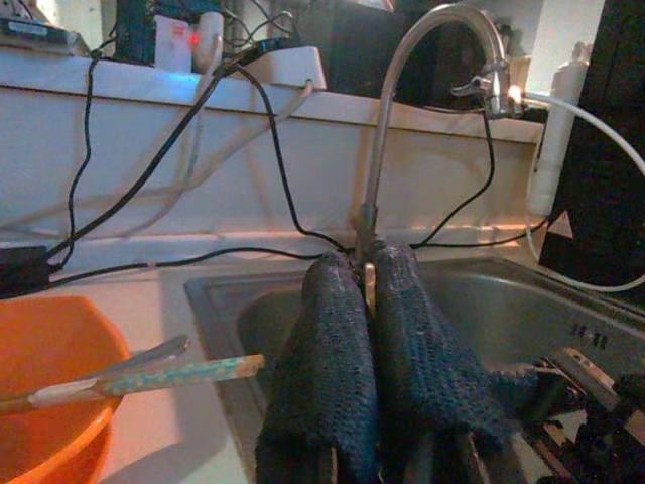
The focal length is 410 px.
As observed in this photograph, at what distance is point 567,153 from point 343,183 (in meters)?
0.364

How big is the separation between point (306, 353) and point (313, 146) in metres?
0.511

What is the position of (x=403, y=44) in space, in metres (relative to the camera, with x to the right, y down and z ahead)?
(0.094, -0.239, 0.488)

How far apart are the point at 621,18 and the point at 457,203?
0.334 metres

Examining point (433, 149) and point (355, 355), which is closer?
point (355, 355)

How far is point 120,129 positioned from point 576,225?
25.85 inches

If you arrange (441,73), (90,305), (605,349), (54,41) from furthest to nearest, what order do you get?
1. (441,73)
2. (605,349)
3. (54,41)
4. (90,305)

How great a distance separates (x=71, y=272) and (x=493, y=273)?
577mm

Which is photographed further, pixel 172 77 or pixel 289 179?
pixel 289 179

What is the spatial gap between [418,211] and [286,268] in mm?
264

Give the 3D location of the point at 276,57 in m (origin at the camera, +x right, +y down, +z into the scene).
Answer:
(-0.058, -0.219, 0.478)

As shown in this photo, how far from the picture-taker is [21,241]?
0.438 meters

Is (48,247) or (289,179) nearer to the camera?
(48,247)

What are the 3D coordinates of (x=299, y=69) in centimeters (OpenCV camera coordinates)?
(-3.1, -20.9, 48.7)

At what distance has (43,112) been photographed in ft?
1.351

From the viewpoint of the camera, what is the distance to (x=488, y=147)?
2.313 ft

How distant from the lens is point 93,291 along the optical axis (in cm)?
42.9

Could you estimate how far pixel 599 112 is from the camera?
0.585 m

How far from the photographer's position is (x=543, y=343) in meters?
0.566

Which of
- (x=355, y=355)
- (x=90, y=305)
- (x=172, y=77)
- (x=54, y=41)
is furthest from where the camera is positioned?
(x=172, y=77)

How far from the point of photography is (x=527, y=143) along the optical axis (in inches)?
29.06

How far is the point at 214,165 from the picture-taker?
19.73 inches

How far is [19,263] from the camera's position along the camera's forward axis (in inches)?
16.00
